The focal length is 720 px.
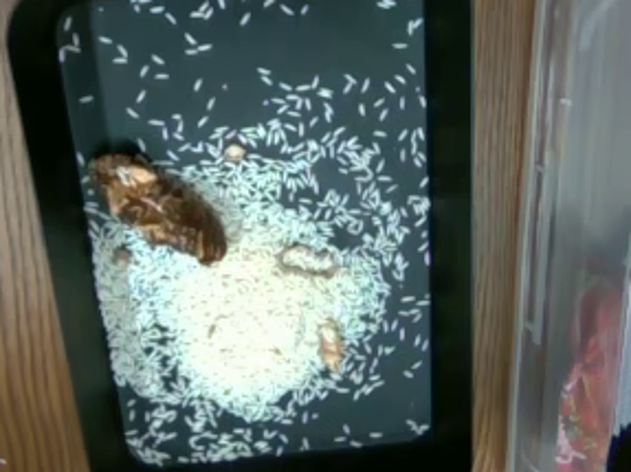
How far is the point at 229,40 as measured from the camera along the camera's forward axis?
1.027ft

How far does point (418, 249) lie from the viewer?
360 mm

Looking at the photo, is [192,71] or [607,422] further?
[607,422]

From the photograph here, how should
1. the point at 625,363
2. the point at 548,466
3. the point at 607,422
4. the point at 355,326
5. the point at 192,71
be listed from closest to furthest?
1. the point at 625,363
2. the point at 192,71
3. the point at 607,422
4. the point at 355,326
5. the point at 548,466

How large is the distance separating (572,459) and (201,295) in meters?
0.21

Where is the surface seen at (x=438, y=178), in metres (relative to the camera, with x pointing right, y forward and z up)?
(0.059, 0.348, 0.028)

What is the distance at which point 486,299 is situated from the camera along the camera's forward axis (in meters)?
0.38

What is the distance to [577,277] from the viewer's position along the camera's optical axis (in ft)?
1.15

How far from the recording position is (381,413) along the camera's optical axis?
39.4cm

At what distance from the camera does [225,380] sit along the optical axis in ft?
1.24

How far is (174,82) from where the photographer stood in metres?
0.32

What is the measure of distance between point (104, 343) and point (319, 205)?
13.1 cm

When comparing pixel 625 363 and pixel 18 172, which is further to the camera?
pixel 18 172

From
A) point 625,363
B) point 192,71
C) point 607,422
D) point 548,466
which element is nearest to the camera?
point 625,363

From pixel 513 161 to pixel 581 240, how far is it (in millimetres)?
49

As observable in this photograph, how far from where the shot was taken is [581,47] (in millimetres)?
329

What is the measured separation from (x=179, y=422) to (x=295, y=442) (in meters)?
0.06

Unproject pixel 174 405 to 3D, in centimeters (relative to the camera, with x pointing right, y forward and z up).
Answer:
(-7.5, 37.9, -8.9)

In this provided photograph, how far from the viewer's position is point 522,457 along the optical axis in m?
0.41

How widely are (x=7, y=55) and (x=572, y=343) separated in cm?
29.9

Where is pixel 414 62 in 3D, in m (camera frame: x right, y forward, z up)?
(0.045, 0.326, 0.079)

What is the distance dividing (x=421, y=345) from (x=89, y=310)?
0.17m

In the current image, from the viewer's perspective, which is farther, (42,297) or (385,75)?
(42,297)
